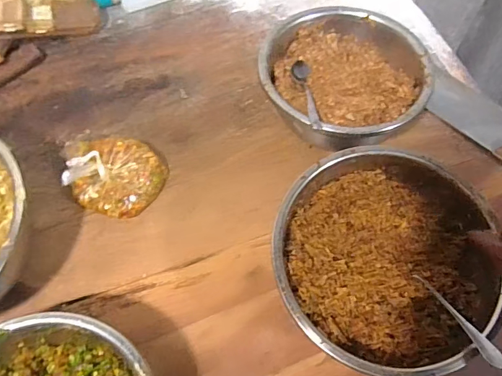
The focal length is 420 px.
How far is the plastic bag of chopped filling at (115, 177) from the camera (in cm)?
60.8
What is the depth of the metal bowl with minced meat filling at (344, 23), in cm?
66.7
